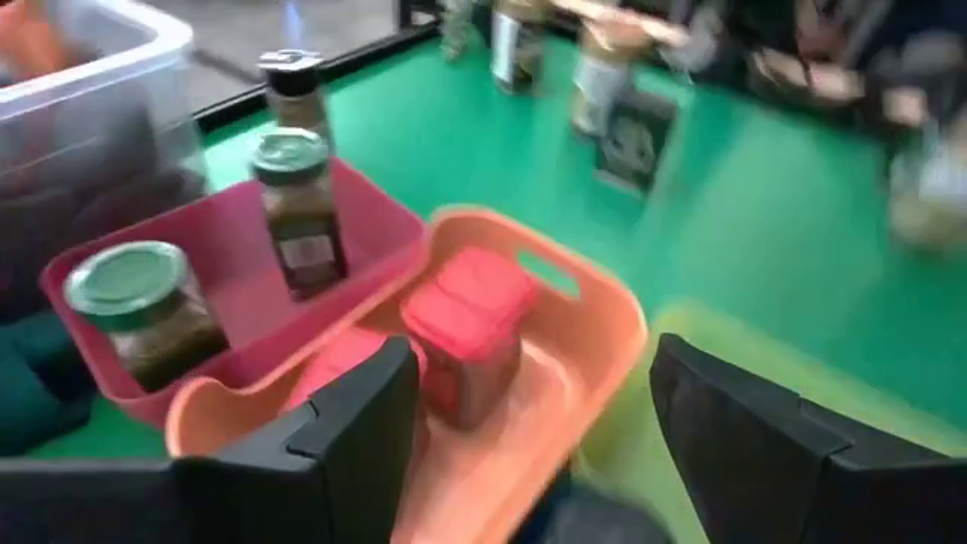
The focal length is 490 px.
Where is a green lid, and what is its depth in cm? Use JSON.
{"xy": [123, 286], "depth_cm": 20.6}
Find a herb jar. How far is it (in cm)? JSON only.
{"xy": [522, 77], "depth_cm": 57.4}
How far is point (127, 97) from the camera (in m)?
0.279
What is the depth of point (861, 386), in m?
0.335
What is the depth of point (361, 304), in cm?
28.8
